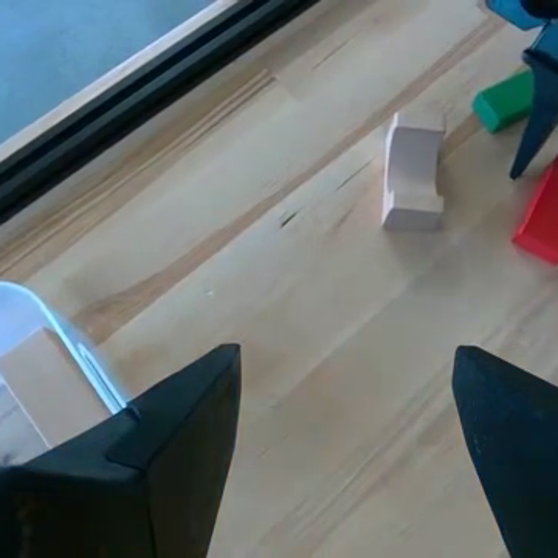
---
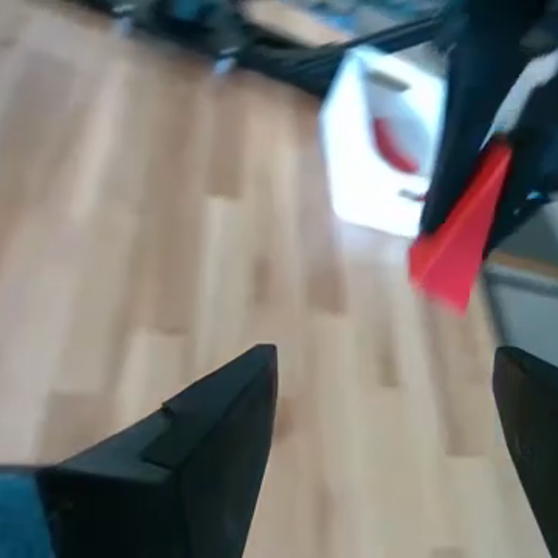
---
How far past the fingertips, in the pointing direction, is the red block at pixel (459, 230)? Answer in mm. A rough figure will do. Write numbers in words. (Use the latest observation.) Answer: Ninety millimetres.
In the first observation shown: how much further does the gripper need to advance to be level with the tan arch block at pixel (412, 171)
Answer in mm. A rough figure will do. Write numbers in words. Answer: Two hundred twelve millimetres.
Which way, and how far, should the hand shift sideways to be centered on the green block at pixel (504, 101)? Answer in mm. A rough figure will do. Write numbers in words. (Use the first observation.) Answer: Right: one hundred eleven millimetres.
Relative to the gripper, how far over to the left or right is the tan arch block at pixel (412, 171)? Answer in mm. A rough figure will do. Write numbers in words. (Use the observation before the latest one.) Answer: Right: fifty-one millimetres.
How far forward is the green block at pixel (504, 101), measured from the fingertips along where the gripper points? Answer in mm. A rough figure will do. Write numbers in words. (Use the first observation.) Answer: Two hundred thirty-nine millimetres.
